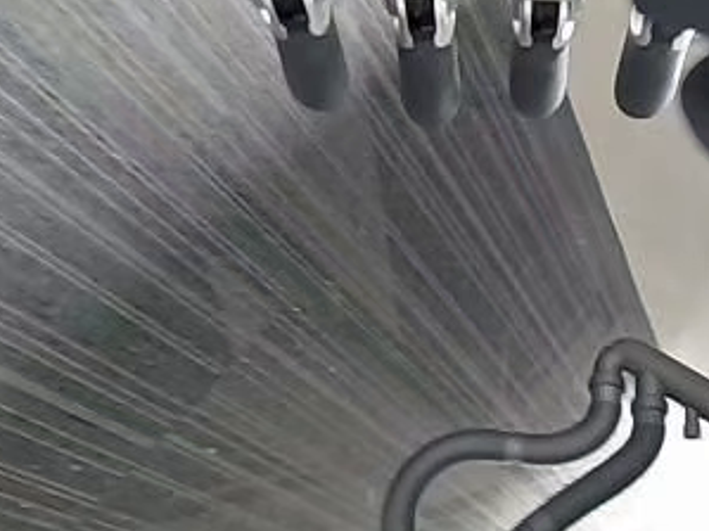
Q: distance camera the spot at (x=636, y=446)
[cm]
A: ~75.0 centimetres
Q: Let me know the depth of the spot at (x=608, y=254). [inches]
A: ~50.9 inches
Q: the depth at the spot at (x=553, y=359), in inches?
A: ~52.4 inches
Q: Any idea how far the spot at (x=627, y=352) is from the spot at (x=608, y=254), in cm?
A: ~50.6 centimetres
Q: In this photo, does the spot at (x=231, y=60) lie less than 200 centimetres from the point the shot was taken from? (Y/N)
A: Y
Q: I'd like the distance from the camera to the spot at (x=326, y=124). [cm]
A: ~83.2 centimetres
